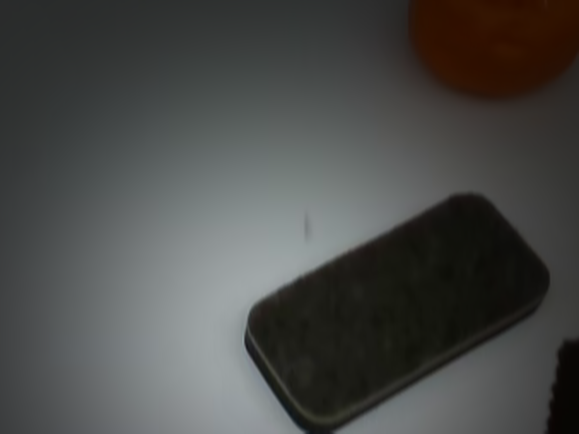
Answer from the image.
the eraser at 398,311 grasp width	0.052 m
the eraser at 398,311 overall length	0.113 m
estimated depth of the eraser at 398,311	0.378 m
